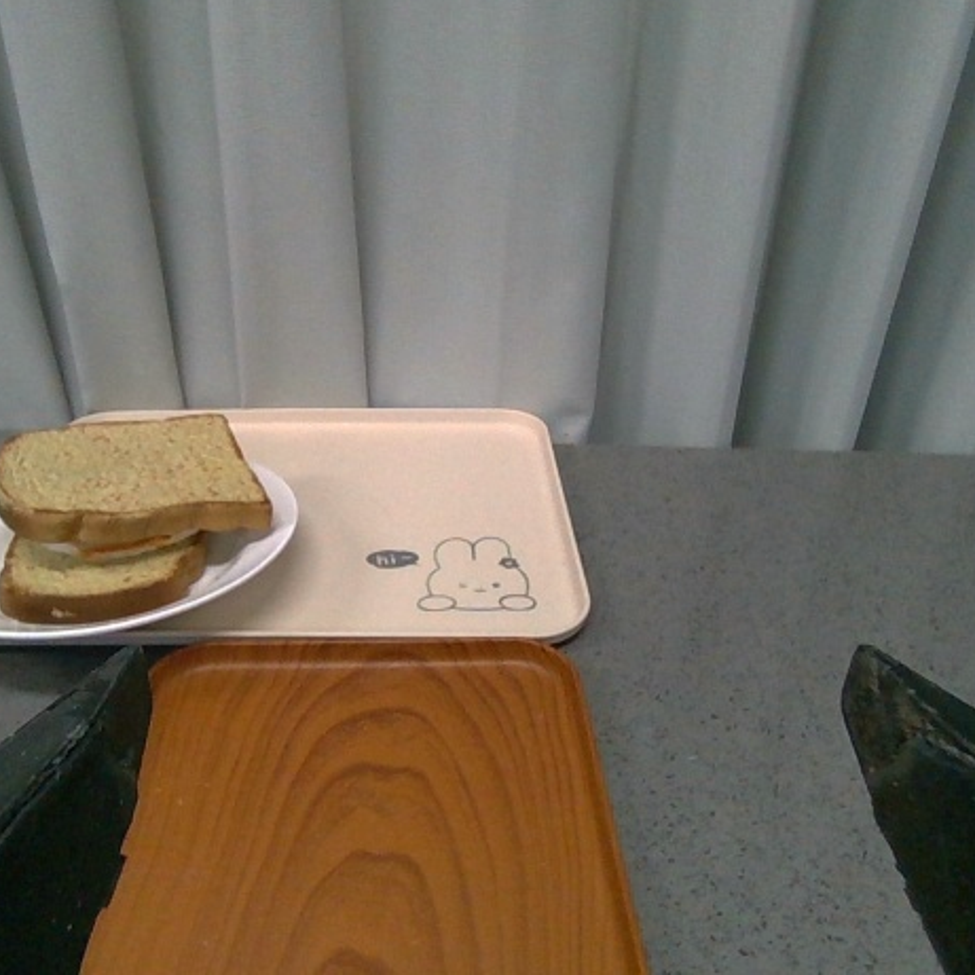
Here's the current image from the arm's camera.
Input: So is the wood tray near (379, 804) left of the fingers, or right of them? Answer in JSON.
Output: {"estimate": "left"}
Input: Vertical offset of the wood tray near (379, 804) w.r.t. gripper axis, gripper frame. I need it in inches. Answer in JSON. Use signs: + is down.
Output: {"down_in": 9.5}
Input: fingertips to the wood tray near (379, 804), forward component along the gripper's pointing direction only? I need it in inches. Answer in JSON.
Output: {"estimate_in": 6.8}
